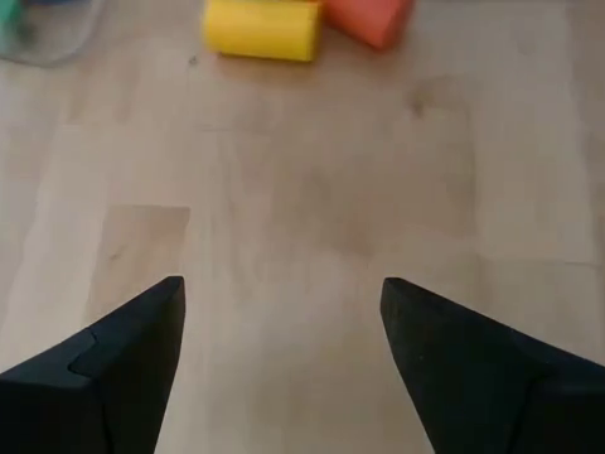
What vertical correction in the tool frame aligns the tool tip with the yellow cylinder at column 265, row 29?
up: 82 millimetres
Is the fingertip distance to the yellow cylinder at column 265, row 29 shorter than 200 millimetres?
yep
